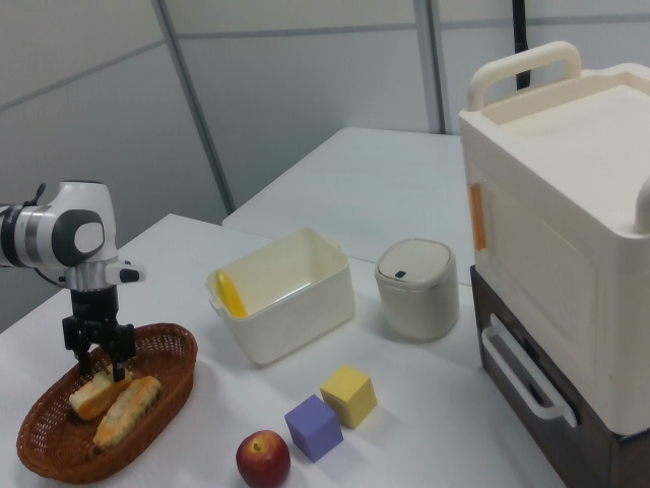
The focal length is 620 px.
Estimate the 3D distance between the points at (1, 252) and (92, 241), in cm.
13.3
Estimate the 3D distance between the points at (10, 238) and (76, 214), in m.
0.101
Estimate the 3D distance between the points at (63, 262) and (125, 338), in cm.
18.8
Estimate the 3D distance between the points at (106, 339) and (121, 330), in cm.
4.3
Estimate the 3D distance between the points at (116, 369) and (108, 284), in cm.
15.5
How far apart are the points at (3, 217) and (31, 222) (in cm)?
5.4
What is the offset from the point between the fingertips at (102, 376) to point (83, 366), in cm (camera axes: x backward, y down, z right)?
-0.8, -1.7, -3.6
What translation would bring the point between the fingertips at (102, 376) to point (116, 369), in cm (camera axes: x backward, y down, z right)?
3.1, -1.9, 3.6
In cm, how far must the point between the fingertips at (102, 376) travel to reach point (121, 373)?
5.4
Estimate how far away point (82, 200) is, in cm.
99.2
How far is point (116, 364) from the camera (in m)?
1.082
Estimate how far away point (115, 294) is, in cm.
108.2
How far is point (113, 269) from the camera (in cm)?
105.0
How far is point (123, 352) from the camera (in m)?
1.063
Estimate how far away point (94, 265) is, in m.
1.032
